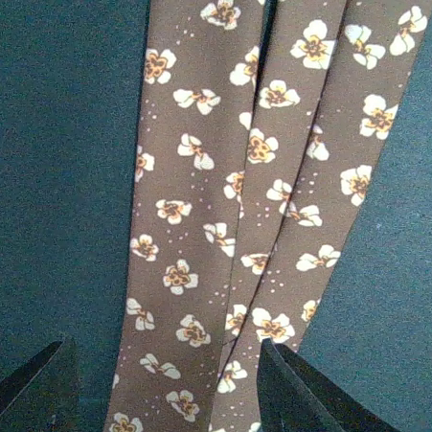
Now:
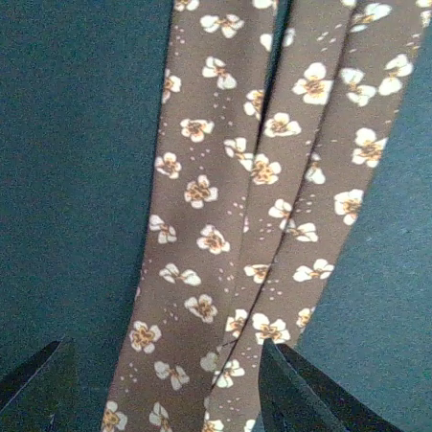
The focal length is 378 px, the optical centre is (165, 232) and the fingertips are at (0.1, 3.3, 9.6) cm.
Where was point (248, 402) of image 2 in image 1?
[252, 405]
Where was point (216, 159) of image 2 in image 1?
[207, 139]
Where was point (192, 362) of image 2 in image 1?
[189, 366]
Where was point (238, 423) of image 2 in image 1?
[242, 428]
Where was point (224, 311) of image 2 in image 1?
[221, 308]
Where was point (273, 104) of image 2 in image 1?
[268, 71]
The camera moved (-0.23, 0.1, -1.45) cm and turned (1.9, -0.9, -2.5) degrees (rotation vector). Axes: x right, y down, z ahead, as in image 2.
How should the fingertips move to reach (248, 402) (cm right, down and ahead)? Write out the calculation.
In image 1: (252, 405)
Lens distortion: small
Corrected for the turn = (252, 405) rotated by (-1.9, 0.9, 2.5) degrees = (252, 425)
Shift in y = 425 - 402 = 23 px
Pixels from centre = 425 - 232 = 193 px
Depth = (focal length * move down - pixels from centre * move ahead) / shift = (378 * 0.1 - 193 * (-1.45)) / 23 = (37.8 - (-279.85)) / 23 = 317.65 / 23 = 13.8 cm
Right of the camera = (x - centre x) * depth / focal length = (248 - 165) * 13.8 / 378 = 3.0 cm
Down from the camera = (y - centre y) * depth / focal length = (402 - 232) * 13.8 / 378 = 6.2 cm
From the fingertips = (right, down, depth) - fingertips = (3.0, 6.2, 13.8) - (0.1, 3.3, 9.6) = (2.9, 2.9, 4.2) cm
Between the fingers? no
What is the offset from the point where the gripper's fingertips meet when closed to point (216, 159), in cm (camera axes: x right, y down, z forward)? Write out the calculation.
In image 1: (207, 139)
Lens distortion: small
Corrected for the turn = (207, 139) rotated by (-1.9, 0.9, 2.5) degrees = (216, 154)
Shift in y = 154 - 159 = -5 px, too small to triangulate
Estimated depth: about 12.2 cm
Right of the camera = (x - centre x) * depth / focal length = (216 - 165) * 12.2 / 378 = 1.6 cm
Down from the camera = (y - centre y) * depth / focal length = (159 - 232) * 12.2 / 378 = -2.4 cm
From the fingertips = (right, down, depth) - fingertips = (1.6, -2.4, 12.2) - (0.1, 3.3, 9.6) = (1.5, -5.7, 2.6) cm
Between the fingers? no
